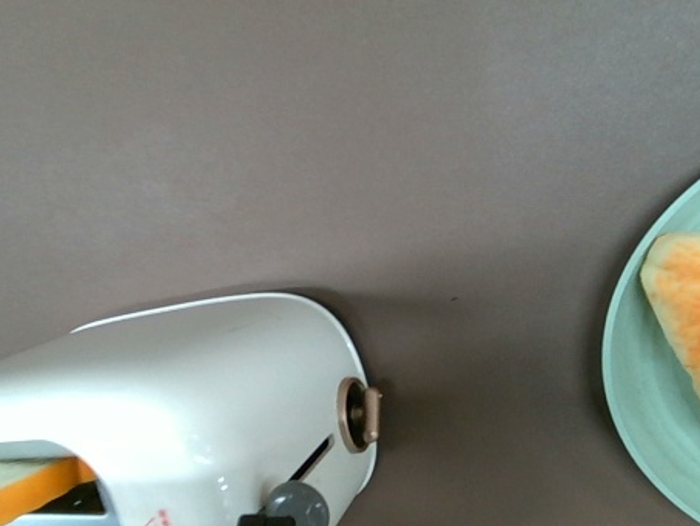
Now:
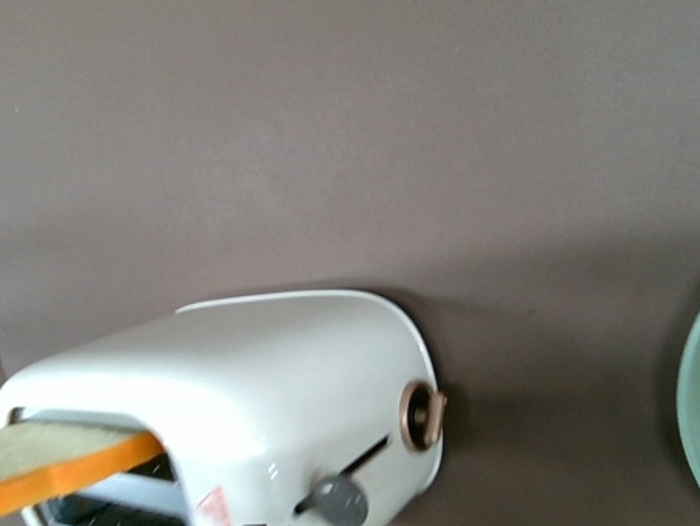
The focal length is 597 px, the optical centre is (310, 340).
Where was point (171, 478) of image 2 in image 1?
[101, 509]
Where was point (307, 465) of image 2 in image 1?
[257, 474]
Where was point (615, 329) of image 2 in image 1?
[536, 309]
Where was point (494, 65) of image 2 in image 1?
[402, 56]
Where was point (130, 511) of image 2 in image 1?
out of view
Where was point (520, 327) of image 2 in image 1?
[444, 316]
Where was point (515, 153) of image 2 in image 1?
[429, 143]
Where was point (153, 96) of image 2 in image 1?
[29, 97]
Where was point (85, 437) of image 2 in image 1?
out of view
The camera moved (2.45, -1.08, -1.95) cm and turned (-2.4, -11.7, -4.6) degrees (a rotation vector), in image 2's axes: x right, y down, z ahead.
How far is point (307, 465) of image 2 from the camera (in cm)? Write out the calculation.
Match in image 1: (257, 474)
Lens distortion: small
Corrected for the turn = (257, 474) rotated by (2.4, 11.7, 4.6) degrees = (370, 448)
Parallax in x = 370 − 307 = 63 px
Pixels from centre = 370 − 310 = 60 px
Depth = (focal length × move right − pixels from centre × move ahead) / parallax = (597 × 2.45 − 60 × (-1.95)) / 63 = (1462.65 − (-117)) / 63 = 1579.65 / 63 = 25.1 cm
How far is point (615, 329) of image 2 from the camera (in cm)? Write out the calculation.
Match in image 1: (536, 309)
Lens distortion: small
Corrected for the turn = (536, 309) rotated by (2.4, 11.7, 4.6) degrees = (693, 305)
Parallax in x = 693 − 615 = 78 px
Pixels from centre = 693 − 310 = 383 px
Depth = (focal length × move right − pixels from centre × move ahead) / parallax = (597 × 2.45 − 383 × (-1.95)) / 78 = (1462.65 − (-746.85)) / 78 = 2209.5 / 78 = 28.3 cm
